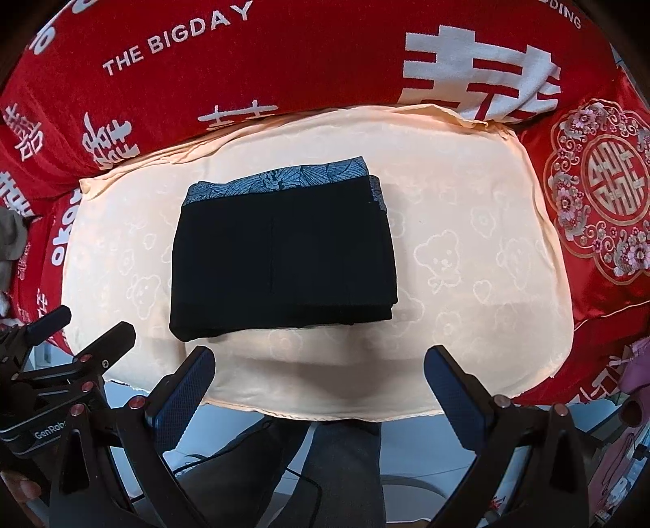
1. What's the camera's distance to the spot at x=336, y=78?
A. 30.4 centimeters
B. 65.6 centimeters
A
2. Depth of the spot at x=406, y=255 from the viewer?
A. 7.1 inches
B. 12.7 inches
B
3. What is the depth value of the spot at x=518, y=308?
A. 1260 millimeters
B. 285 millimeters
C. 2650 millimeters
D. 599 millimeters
B
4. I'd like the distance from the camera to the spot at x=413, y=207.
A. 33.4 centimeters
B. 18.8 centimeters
A
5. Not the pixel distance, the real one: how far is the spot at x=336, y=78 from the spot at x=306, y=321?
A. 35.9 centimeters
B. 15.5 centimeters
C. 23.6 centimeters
A
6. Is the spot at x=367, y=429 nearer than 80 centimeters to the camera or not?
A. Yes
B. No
A
